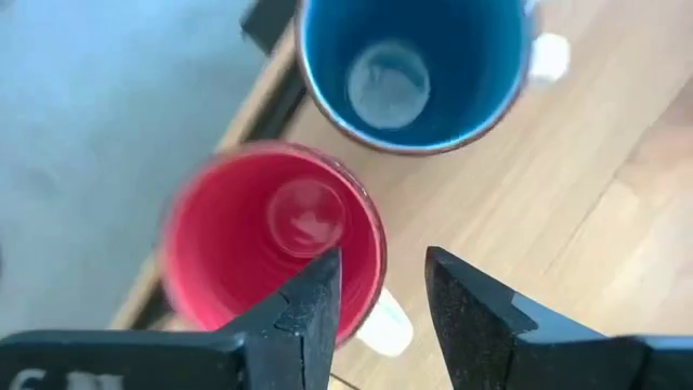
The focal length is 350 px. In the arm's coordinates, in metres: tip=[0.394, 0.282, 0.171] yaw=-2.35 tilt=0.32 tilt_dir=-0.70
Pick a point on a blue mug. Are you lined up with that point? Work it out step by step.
Blue mug: pixel (417, 66)
Spot straight below the gripper: (370, 221)
Offset right in the picture ~ 0.030 m
Offset up in the picture ~ 0.100 m
Picture right, in the arm's axes = (cos(yaw), sin(yaw)) = (cos(-2.35), sin(-2.35)) = (-0.703, -0.711)
Picture up, in the arm's axes = (-sin(yaw), cos(yaw)) = (0.711, -0.703)
Move = offset right * picture right + offset up * picture up = 0.030 * (-0.703, -0.711) + 0.100 * (0.711, -0.703) = (0.050, -0.092) m
Goal = tip + move = (0.394, 0.282) + (0.050, -0.092) = (0.444, 0.190) m
Length of the move = sqrt(0.050**2 + (-0.092)**2) = 0.105 m
Lined up (within 0.02 m)? 0.105 >= 0.02, so no
